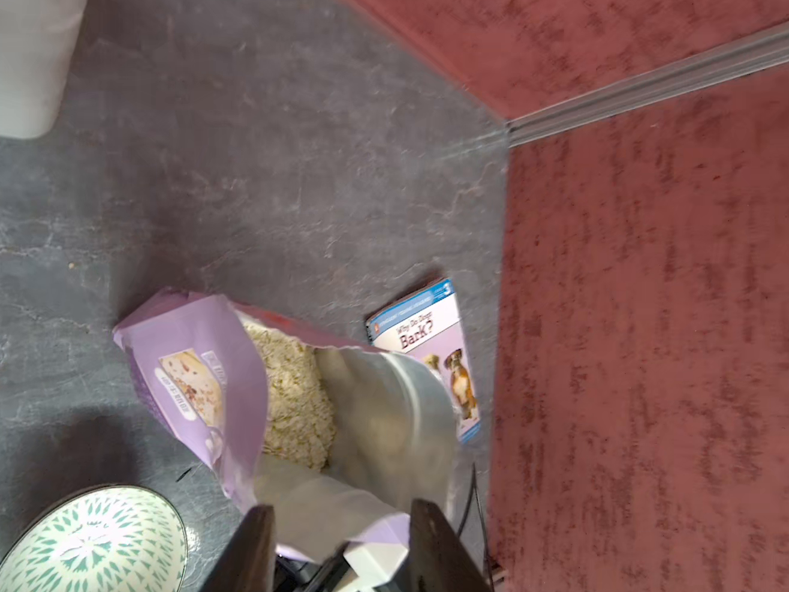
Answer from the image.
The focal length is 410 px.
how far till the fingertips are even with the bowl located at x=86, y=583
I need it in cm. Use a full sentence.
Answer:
The gripper's remaining advance to be level with the bowl located at x=86, y=583 is 11.3 centimetres.
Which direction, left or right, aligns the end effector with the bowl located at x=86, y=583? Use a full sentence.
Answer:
In this image, the bowl located at x=86, y=583 sits on the gripper's left.
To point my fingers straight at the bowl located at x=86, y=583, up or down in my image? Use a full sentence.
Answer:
To point straight at the bowl located at x=86, y=583, the robot's hand shifts in its camera picture down.
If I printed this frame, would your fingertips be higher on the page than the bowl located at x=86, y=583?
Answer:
Yes.
